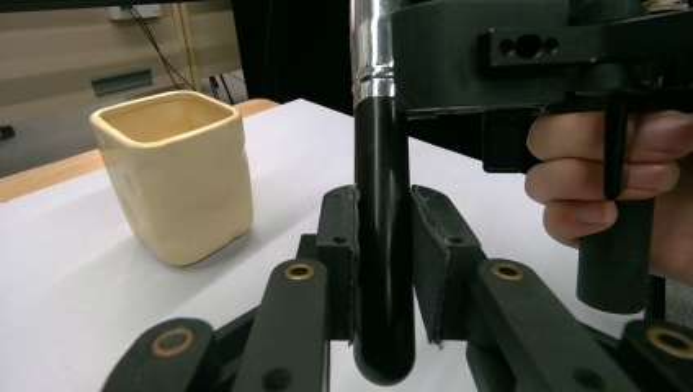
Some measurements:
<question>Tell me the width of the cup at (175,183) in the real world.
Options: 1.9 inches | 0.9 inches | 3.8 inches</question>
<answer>3.8 inches</answer>
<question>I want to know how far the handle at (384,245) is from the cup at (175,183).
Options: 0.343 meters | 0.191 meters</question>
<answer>0.191 meters</answer>
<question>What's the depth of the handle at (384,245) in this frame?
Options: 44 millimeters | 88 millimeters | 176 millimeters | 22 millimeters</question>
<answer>88 millimeters</answer>
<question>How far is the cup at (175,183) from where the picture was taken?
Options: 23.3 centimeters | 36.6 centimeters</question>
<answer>23.3 centimeters</answer>
